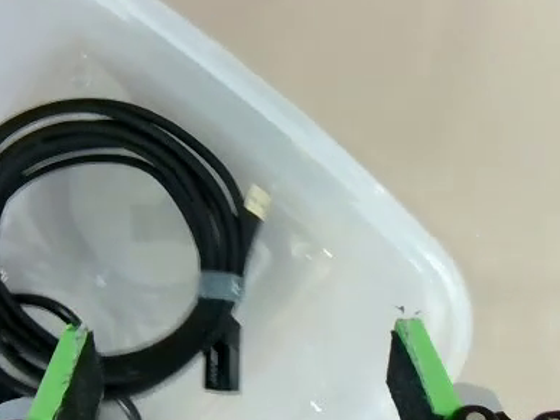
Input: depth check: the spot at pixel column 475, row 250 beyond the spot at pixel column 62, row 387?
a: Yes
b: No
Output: a: Yes
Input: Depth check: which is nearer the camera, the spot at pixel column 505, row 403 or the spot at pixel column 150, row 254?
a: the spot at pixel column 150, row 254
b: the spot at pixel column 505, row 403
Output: a: the spot at pixel column 150, row 254
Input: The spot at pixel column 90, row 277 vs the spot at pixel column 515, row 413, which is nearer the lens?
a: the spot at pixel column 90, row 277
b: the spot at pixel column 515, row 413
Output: a: the spot at pixel column 90, row 277
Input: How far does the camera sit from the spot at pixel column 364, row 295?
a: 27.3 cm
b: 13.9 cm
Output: a: 27.3 cm
